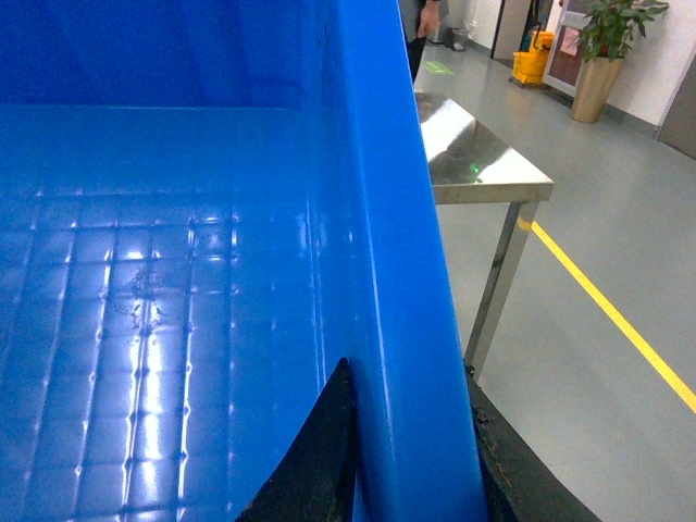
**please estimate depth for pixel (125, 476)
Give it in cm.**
20.0

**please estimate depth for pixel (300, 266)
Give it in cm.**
24.8

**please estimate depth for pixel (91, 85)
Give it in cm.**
24.7

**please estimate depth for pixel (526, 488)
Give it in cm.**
6.5

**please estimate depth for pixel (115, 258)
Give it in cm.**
24.3

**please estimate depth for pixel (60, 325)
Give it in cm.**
22.5

